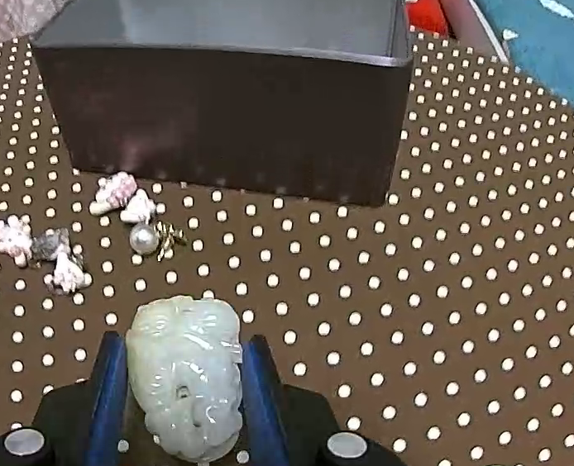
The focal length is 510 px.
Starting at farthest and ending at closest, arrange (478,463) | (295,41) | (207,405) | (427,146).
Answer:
1. (427,146)
2. (295,41)
3. (478,463)
4. (207,405)

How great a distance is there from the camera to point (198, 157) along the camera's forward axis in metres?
0.200

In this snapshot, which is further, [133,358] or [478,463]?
[478,463]

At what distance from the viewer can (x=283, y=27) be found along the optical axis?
0.562ft

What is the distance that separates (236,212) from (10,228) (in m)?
0.095

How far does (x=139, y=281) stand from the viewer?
0.598ft

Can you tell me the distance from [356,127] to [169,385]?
11.0cm

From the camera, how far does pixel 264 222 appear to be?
20.2 cm

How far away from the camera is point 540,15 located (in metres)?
0.951

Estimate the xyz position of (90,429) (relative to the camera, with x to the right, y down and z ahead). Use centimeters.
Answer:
(-3.3, 3.4, 7.9)

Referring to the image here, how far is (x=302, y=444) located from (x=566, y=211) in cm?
18.5

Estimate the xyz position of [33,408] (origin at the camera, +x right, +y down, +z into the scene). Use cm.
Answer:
(-8.1, 5.9, 14.5)

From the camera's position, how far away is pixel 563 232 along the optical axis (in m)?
0.202

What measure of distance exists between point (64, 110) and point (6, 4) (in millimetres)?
672

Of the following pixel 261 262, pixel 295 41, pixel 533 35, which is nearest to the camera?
pixel 295 41

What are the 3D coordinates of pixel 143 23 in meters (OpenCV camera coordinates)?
(-0.051, -0.079, 0.175)

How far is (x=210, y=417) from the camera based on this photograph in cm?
11.3

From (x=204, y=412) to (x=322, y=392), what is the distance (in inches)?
2.15

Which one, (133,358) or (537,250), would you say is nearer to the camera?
(133,358)

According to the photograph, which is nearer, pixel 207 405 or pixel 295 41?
pixel 207 405

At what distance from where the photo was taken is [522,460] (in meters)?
0.142

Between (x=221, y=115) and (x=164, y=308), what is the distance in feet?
0.268

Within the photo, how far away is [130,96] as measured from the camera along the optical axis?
0.589ft
